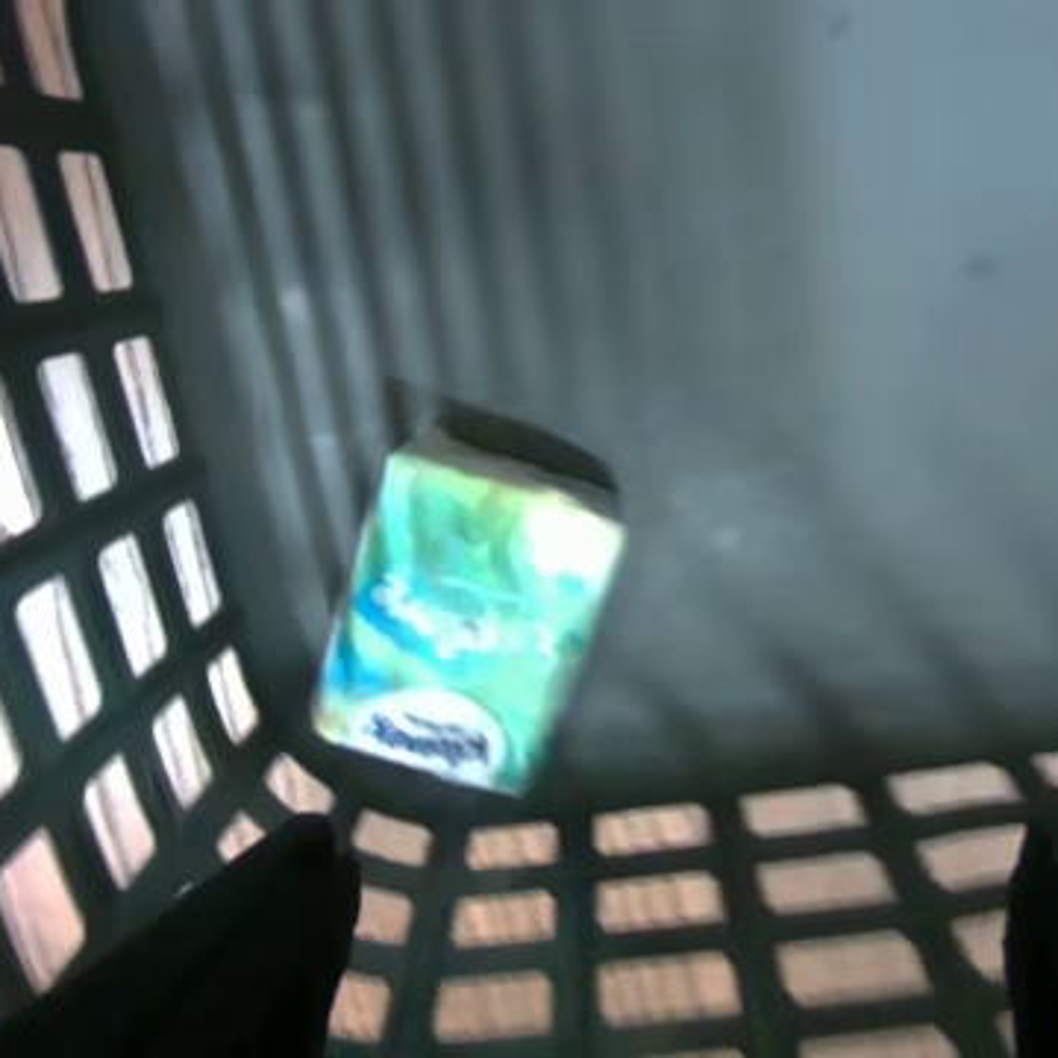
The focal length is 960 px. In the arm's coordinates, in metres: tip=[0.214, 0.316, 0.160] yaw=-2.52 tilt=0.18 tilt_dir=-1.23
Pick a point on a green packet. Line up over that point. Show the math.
Green packet: at (489, 553)
Where the gripper would land: (602, 540)
Gap right in the picture ~ -0.025 m
Gap up in the picture ~ -0.003 m
Picture right, in the arm's axes = (cos(yaw), sin(yaw)) = (cos(-2.52), sin(-2.52)) = (-0.813, -0.582)
Picture up, in the arm's axes = (-sin(yaw), cos(yaw)) = (0.582, -0.813)
Move = gap right * picture right + gap up * picture up = -0.025 * (-0.813, -0.582) + (-0.003) * (0.582, -0.813) = (0.019, 0.017) m
New position = tip + move = (0.214, 0.316) + (0.019, 0.017) = (0.233, 0.333) m
Distance to move = sqrt(0.019**2 + 0.017**2) = 0.025 m
Lined up to begin with (within 0.02 m)? 0.025 >= 0.02, so no
